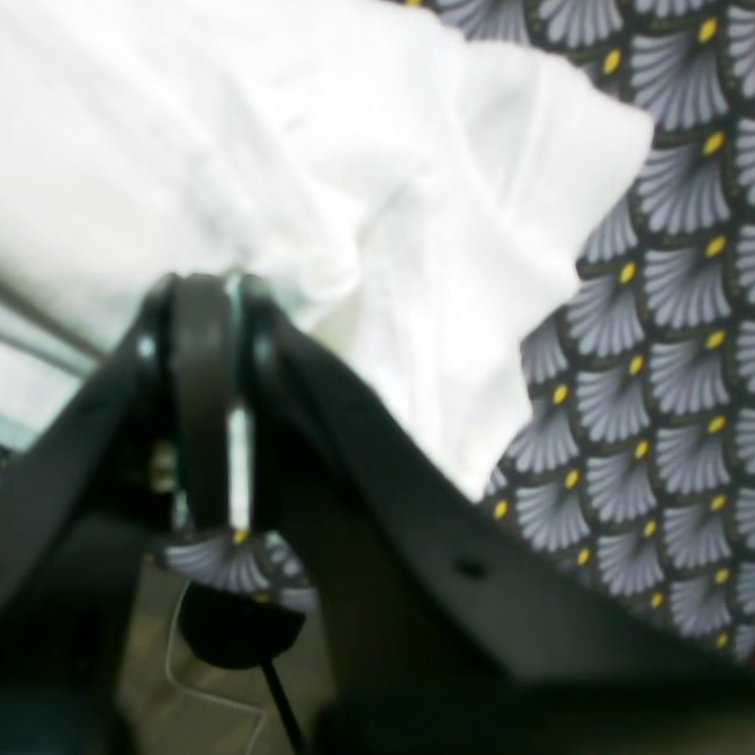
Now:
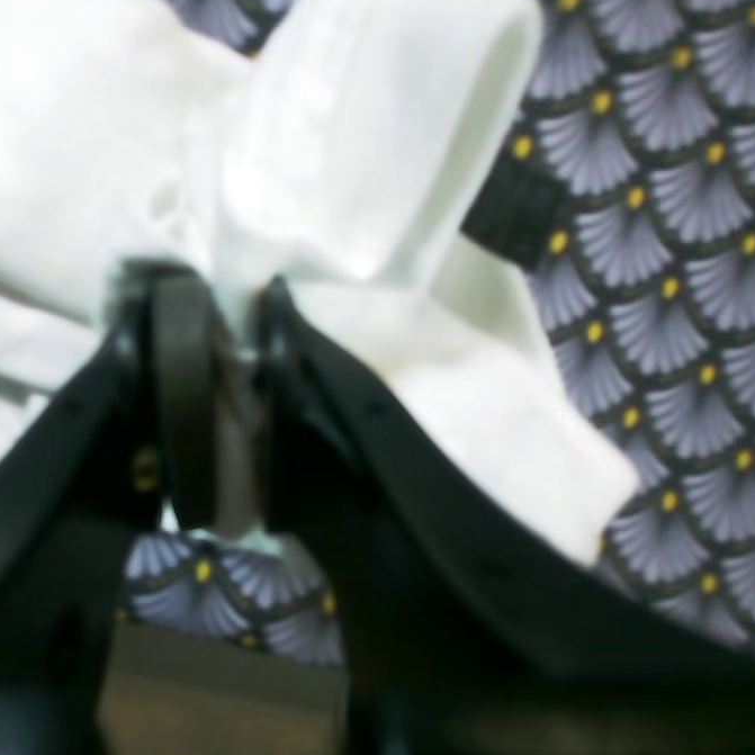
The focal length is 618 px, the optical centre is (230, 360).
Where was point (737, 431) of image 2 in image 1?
[644, 422]
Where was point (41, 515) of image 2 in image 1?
on the gripper
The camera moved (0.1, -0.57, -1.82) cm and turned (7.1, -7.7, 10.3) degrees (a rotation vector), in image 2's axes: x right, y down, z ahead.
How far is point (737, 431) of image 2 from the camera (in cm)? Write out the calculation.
Match in image 1: (644, 422)
Lens distortion: small
Without the rotation = (644, 422) rotated by (-7.1, 7.7, -10.3) degrees = (796, 418)
Parallax in x = 796 − 737 = 59 px
Pixels from centre = 796 − 230 = 566 px
Depth = (focal length × move right − pixels from centre × move ahead) ÷ parallax = (618 × 0.1 − 566 × (-1.82)) ÷ 59 = (61.8 − (-1030.12)) ÷ 59 = 1091.92 ÷ 59 = 18.5 cm
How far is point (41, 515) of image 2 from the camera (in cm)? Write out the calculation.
Match in image 1: it moves with the camera, so can't triangulate
Depth by eye ≈ 6.6 cm
